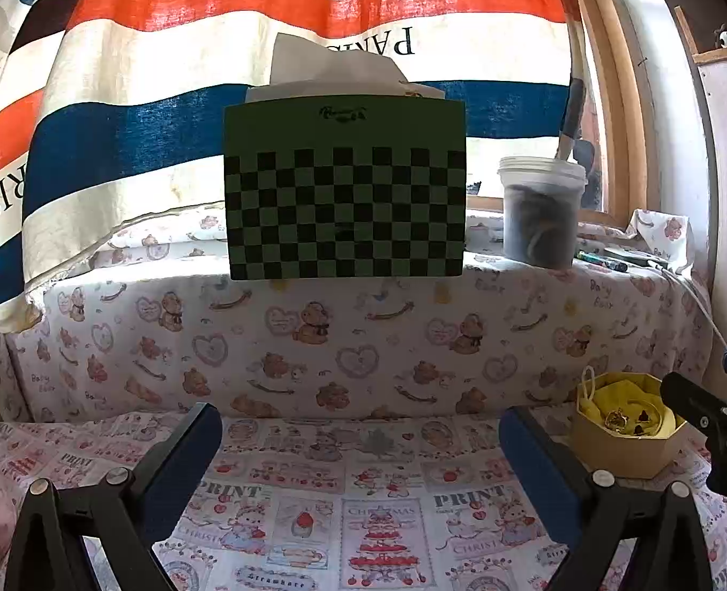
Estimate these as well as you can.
(1) Estimate the real-world distance between point column 263, row 473 and point column 124, row 276. [cm] A rough figure will do. Reply in plain English.
Solution: It comes to 23 centimeters.
(2) What's the distance to point column 501, row 261 from the camera position? [cm] A rough figure will do. Reply in plain English.
Solution: 28 centimeters from the camera.
(3) In this photo, does point column 454, row 586 lie less than 9.6 centimeters from the point the shot was taken from? (Y/N)
Solution: N
(4) Point column 124, row 276 or point column 263, row 473: which one is nearer the camera? Reply in plain English.
Solution: Looks like point column 263, row 473.
